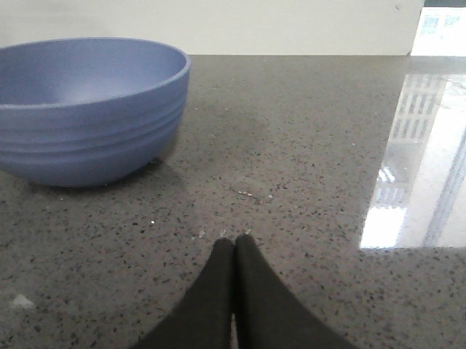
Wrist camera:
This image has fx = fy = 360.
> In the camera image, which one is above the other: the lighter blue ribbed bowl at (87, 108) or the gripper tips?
the lighter blue ribbed bowl at (87, 108)
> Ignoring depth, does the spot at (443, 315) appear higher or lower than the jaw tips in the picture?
lower
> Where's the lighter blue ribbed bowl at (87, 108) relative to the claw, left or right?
left
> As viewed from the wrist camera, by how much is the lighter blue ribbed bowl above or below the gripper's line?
3.6cm up
